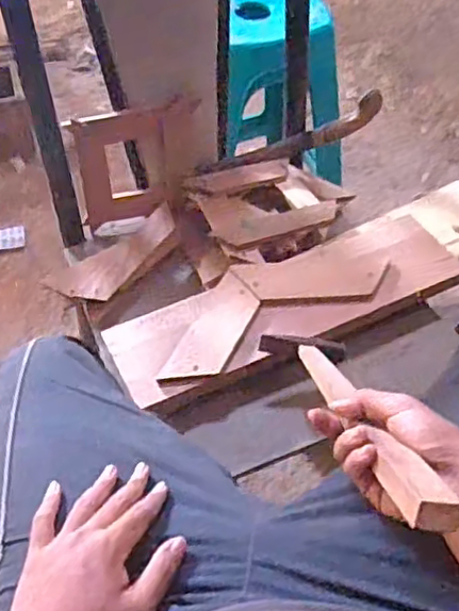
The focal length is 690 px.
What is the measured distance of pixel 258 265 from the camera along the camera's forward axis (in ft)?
2.66

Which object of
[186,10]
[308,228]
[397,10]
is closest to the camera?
[186,10]

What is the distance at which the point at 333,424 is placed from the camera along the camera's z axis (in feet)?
1.82

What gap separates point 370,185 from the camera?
166.2 centimetres

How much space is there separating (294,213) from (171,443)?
380mm

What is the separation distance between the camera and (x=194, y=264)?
888 mm

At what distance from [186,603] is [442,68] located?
1754mm

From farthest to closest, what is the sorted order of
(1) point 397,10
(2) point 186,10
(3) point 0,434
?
(1) point 397,10
(2) point 186,10
(3) point 0,434

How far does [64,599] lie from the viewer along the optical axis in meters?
0.46

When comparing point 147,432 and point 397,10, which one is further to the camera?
point 397,10

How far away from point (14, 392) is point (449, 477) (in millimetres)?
409

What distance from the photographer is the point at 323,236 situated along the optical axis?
0.89 meters

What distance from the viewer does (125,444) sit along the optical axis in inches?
24.77

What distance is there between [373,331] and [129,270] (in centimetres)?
29.5

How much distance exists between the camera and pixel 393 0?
223.3 centimetres

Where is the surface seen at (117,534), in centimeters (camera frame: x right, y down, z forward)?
(-8.1, 16.5, 49.8)

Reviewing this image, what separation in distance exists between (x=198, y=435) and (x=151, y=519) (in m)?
0.17

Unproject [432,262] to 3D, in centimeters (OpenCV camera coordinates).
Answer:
(24.1, -5.2, 82.5)

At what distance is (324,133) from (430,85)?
109.4cm

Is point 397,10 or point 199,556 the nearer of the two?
point 199,556

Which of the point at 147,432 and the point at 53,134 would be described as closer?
the point at 147,432

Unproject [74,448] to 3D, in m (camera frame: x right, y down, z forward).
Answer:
(-0.141, 0.129, 0.622)

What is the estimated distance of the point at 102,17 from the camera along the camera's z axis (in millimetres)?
760
